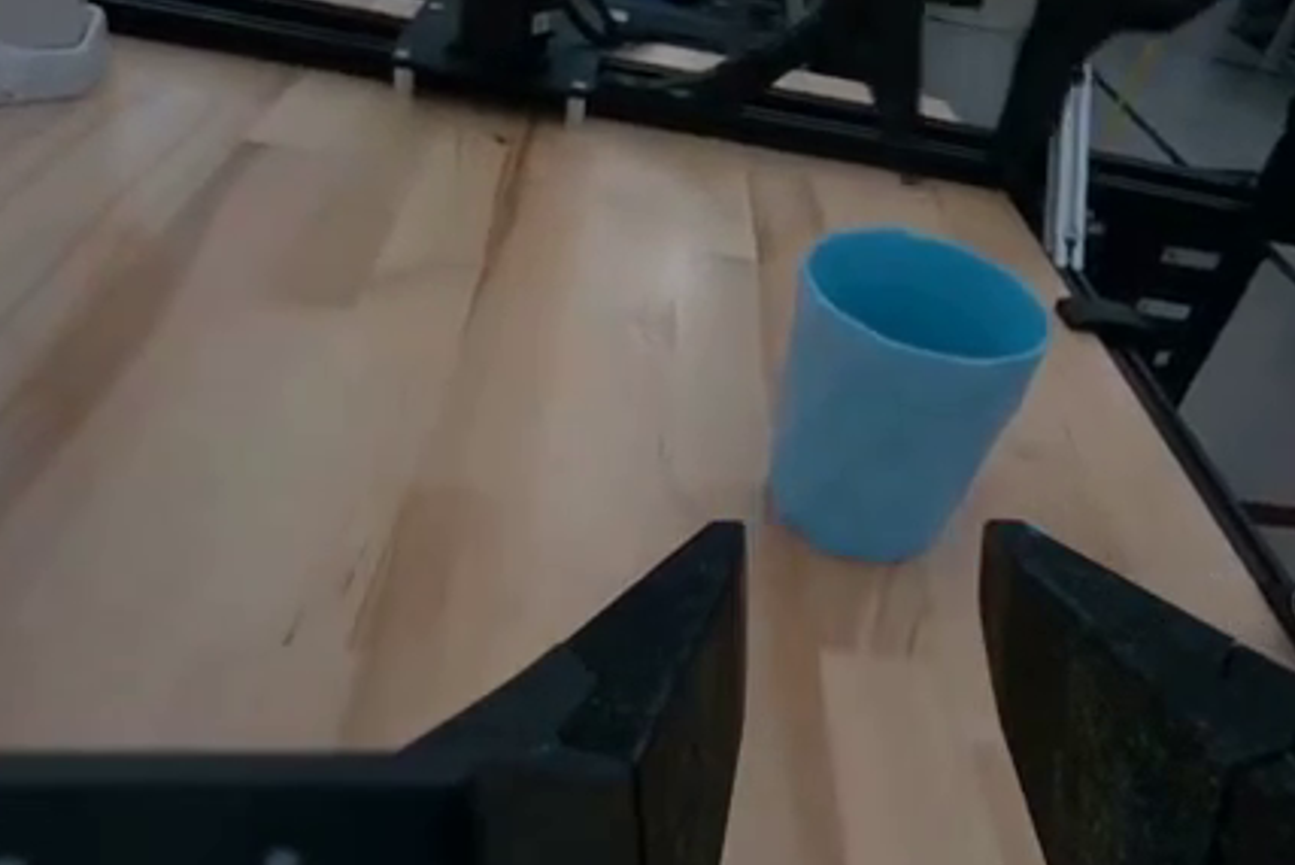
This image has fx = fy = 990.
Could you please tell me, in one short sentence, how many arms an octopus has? An octopus has eight arms.
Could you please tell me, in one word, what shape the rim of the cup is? Round
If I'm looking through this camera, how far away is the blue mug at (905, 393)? 312 millimetres.
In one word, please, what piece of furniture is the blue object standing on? Table
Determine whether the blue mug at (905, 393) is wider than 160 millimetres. No
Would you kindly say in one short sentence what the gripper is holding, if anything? The gripper is not holding anything.
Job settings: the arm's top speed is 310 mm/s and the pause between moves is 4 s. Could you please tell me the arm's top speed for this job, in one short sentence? The arm's top speed is 310 mm/s.
